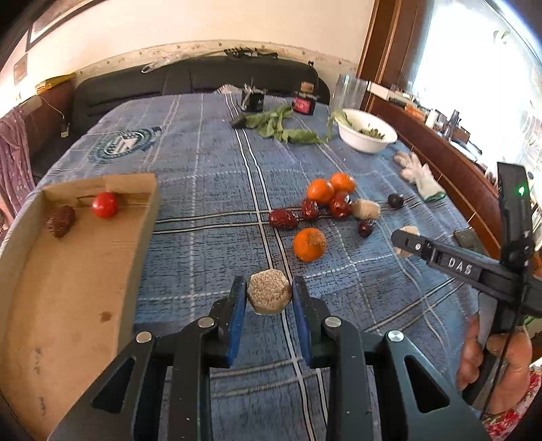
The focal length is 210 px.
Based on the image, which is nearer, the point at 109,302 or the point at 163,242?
the point at 109,302

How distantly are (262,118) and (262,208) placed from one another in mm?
257

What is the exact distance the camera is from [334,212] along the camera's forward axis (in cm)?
23.2

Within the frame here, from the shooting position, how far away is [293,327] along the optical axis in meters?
0.15

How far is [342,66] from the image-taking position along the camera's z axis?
1.17m

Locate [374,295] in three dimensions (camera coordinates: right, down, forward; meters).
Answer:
(0.104, 0.067, 0.180)

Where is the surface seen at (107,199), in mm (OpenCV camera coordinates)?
(-178, -31, 176)

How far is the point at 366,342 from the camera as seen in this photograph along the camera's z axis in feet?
0.22

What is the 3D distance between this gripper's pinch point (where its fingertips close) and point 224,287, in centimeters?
5.4

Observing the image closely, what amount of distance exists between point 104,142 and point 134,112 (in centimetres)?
17.3

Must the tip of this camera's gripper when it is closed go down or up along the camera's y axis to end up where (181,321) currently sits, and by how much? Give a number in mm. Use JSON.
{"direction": "down", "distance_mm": 38}

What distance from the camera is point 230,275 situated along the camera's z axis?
6.89 inches

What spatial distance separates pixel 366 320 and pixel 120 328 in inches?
7.60

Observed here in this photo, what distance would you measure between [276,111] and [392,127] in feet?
2.35

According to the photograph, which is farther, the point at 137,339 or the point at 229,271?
the point at 229,271

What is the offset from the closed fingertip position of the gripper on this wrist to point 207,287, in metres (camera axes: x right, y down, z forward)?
(-0.052, 0.015, 0.033)

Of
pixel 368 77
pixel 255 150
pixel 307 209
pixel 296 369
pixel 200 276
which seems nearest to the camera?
pixel 296 369

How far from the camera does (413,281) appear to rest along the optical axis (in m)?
0.20

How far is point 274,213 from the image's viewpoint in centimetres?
21.6

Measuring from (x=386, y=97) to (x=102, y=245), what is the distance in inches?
45.63

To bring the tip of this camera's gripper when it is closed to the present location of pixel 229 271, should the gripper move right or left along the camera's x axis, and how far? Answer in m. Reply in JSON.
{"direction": "left", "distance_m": 0.035}

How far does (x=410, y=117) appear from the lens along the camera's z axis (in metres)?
0.66

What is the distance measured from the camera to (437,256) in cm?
12.4

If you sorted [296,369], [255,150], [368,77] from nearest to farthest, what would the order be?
[296,369], [255,150], [368,77]

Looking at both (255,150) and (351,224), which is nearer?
(351,224)

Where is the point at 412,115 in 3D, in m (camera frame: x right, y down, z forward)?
(0.626, -0.495, 0.658)

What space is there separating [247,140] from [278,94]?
1039mm
